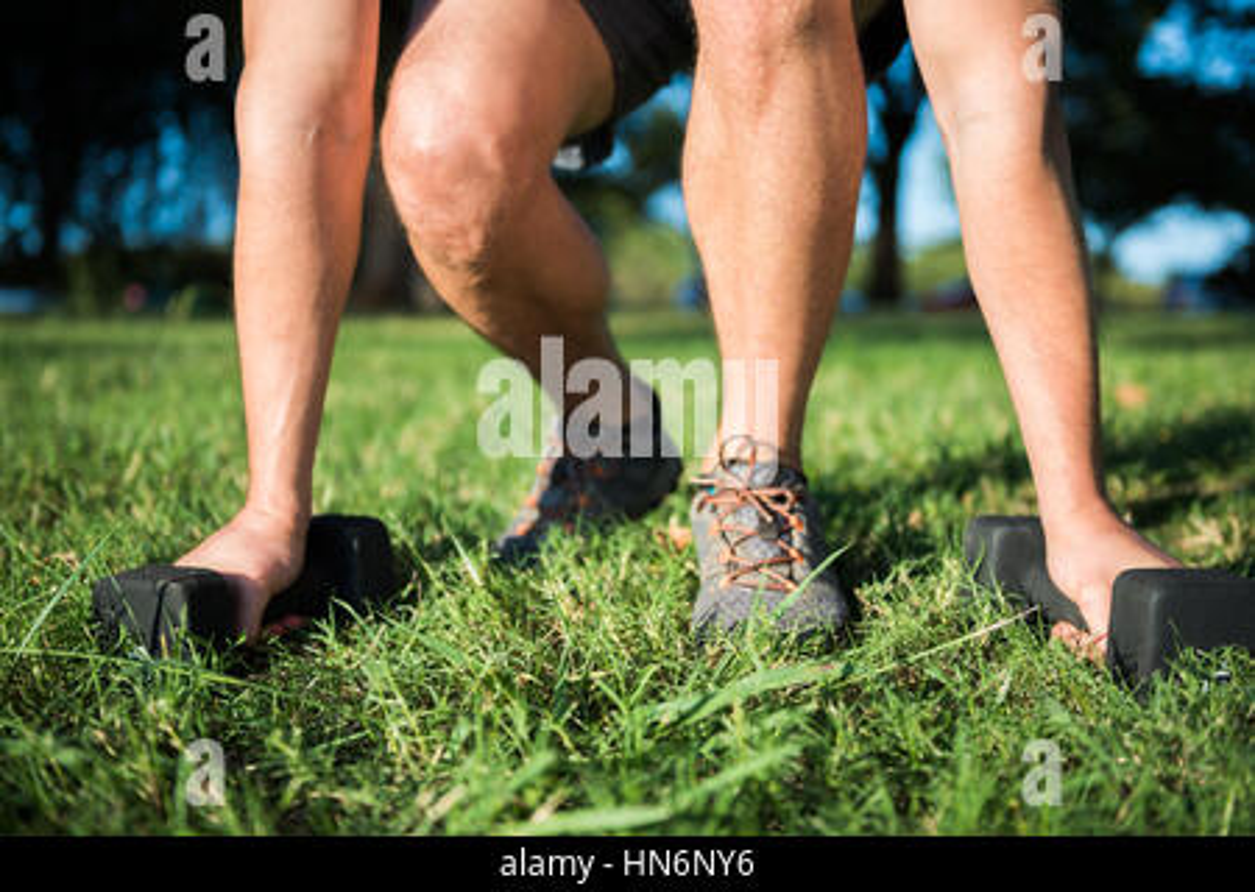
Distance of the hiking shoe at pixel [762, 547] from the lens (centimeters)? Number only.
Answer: 93.4
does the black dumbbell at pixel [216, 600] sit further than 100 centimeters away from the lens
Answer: no
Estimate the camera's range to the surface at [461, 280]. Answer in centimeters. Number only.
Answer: 105.4
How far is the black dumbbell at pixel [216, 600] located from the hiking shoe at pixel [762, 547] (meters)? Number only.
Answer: 0.365
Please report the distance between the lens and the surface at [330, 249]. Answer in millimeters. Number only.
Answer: 970
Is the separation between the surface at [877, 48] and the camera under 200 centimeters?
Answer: yes
